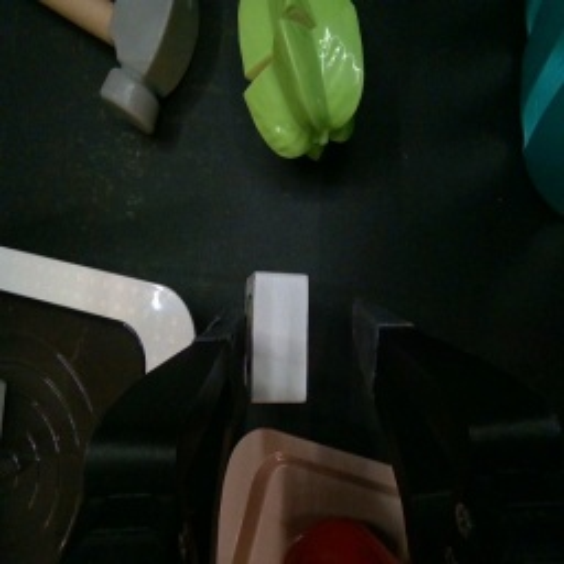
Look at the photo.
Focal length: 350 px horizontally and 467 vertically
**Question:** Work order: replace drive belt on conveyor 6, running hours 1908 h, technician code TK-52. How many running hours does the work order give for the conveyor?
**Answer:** The work order gives 1908 h of running time.

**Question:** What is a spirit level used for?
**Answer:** A spirit level is used to check whether a surface is perfectly horizontal or vertical.

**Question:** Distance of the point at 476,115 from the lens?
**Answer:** 15.3 cm

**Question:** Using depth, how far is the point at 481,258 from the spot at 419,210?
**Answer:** 3.0 cm

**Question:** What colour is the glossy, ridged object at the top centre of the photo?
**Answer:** Bright lime green

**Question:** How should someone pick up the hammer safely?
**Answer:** Hold it firmly by the handle

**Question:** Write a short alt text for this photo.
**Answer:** A gripper's dark jaws sit on either side of a small white block, with a hammer and other colourful items on a dark surface.

